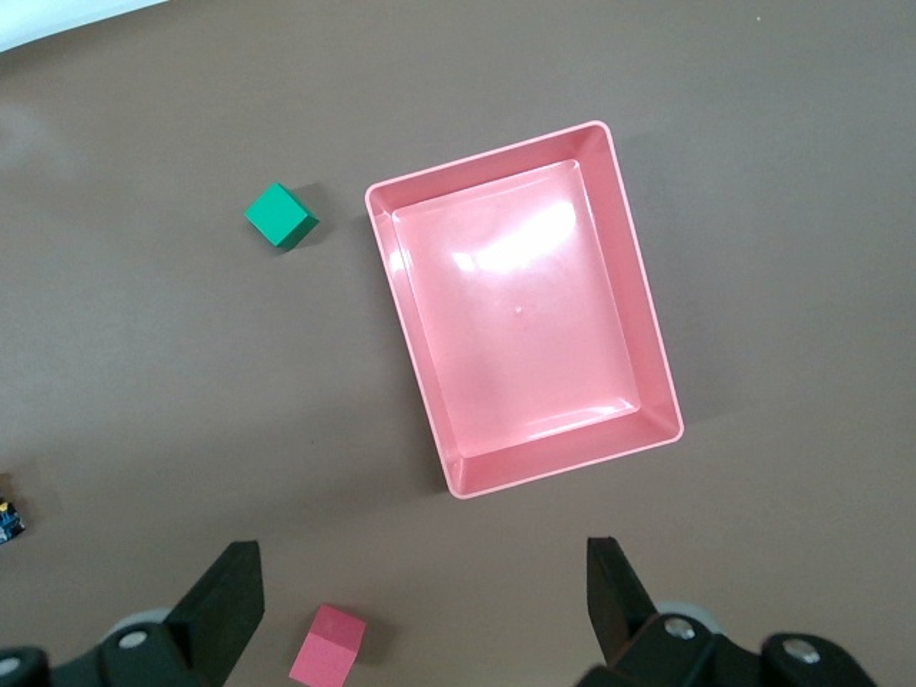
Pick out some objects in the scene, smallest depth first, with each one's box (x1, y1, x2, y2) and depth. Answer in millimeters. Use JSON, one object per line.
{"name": "green cube", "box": [245, 183, 319, 250], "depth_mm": 580}
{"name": "pink block", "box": [289, 605, 366, 687], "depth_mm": 606}
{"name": "pink plastic tray", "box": [366, 122, 683, 498], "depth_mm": 628}

